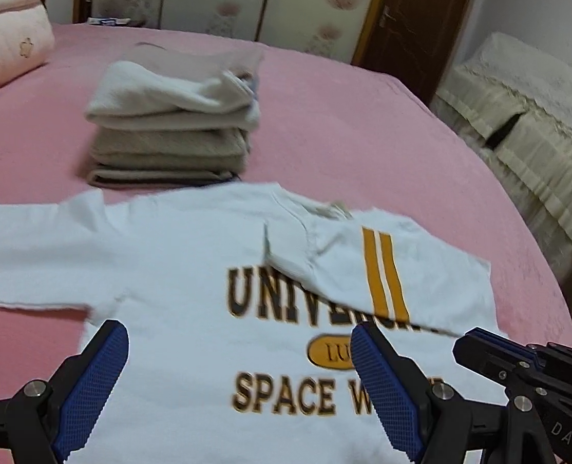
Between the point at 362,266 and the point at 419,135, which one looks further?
the point at 419,135

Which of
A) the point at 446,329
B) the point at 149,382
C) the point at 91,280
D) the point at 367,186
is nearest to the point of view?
the point at 149,382

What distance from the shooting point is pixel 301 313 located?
0.327 meters

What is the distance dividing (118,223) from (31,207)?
0.432 ft

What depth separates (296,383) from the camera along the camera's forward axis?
0.875 ft

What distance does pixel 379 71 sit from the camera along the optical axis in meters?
2.670

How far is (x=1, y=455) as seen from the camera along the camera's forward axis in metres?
0.130

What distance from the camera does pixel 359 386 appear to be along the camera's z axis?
27.8 centimetres

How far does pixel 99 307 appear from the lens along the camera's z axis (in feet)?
0.840

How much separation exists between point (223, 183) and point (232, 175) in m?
0.029

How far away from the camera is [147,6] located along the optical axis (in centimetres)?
165.9

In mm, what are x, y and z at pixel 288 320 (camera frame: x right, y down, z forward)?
(4, 90, 317)

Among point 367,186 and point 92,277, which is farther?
point 367,186

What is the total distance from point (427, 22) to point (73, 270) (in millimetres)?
3284

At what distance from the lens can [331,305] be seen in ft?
1.130

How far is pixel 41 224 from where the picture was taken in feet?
0.993

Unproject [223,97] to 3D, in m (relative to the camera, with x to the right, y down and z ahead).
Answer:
(-0.074, -0.171, 0.370)

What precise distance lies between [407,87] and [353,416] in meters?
3.204

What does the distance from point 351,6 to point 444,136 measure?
145.2 centimetres

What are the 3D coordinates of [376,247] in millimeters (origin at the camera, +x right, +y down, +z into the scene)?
(126, 21, 427)

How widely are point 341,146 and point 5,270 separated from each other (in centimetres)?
64.2

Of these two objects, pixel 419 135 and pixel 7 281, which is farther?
pixel 419 135

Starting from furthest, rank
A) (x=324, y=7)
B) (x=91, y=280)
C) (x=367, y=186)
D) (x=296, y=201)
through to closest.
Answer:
1. (x=324, y=7)
2. (x=367, y=186)
3. (x=296, y=201)
4. (x=91, y=280)
